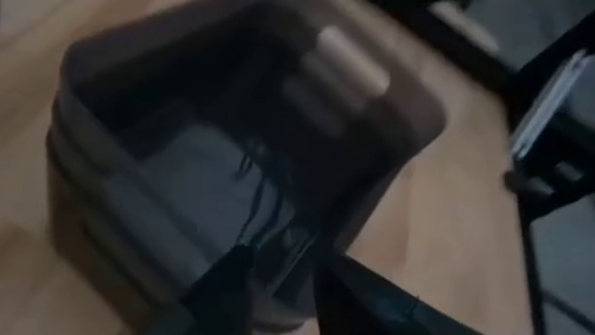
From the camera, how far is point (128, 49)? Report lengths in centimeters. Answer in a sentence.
Point (128, 49) lies at roughly 20.0 cm from the camera.
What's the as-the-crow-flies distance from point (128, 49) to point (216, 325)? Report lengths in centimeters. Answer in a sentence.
The actual distance between point (128, 49) and point (216, 325) is close to 17.0 cm.
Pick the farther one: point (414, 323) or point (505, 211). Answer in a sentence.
Of point (414, 323) and point (505, 211), the camera is farther from point (505, 211).
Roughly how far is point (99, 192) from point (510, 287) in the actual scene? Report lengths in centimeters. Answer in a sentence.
Measured in 3D, the distance from point (99, 192) to point (510, 287) is 42.2 cm.
